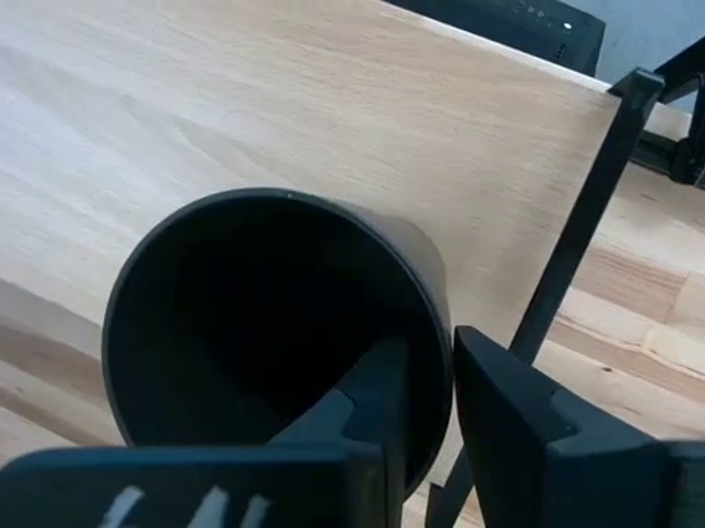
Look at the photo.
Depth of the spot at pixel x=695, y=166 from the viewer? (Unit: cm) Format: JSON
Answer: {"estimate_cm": 29.0}
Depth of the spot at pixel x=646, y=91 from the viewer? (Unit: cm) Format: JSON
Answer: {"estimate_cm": 16.2}
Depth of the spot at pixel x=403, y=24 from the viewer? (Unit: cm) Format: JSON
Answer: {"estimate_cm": 21.5}
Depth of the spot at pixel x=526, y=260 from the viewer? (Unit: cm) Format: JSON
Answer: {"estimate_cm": 21.1}
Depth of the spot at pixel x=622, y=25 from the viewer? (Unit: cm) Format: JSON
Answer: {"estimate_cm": 99.2}
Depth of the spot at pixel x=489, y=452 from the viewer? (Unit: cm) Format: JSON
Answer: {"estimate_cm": 7.7}
